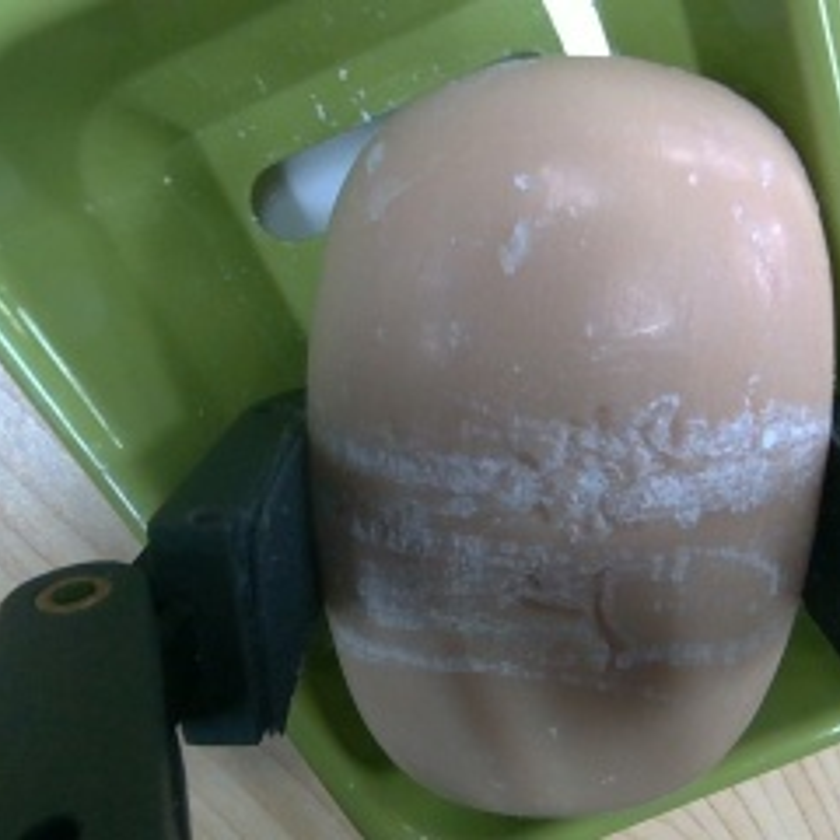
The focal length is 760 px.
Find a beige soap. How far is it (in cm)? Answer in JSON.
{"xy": [572, 341], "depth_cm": 6.8}
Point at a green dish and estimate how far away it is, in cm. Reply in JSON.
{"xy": [89, 120], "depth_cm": 9.1}
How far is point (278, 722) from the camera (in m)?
0.07
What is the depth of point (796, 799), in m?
0.18
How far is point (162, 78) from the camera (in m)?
0.09
